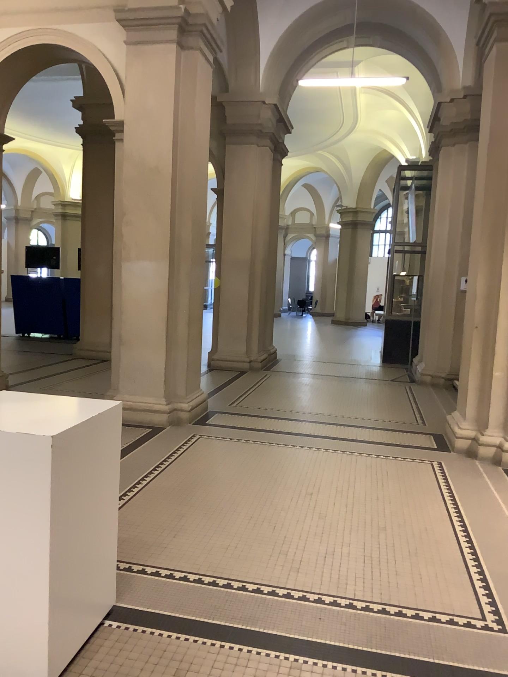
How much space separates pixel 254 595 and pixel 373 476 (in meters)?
2.06

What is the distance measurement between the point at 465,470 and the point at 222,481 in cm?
211

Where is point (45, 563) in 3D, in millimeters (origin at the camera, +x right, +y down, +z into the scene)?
(-749, 836, 2031)

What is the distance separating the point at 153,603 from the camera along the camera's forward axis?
2.71m

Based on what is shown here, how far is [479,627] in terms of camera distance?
265 centimetres

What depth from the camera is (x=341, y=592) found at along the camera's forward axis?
2.88m

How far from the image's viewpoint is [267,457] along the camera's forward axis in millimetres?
4965

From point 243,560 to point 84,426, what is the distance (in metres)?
1.41

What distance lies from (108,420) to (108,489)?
1.00ft

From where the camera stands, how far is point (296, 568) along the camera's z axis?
122 inches

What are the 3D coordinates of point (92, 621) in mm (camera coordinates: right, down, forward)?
(-698, 1265, 2457)

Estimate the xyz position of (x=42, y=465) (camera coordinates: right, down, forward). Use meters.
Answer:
(-0.75, 0.48, 2.01)

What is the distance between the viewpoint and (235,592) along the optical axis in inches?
112

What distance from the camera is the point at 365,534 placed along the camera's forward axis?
3.56 metres

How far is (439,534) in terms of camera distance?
11.9 ft

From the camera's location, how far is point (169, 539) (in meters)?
3.35
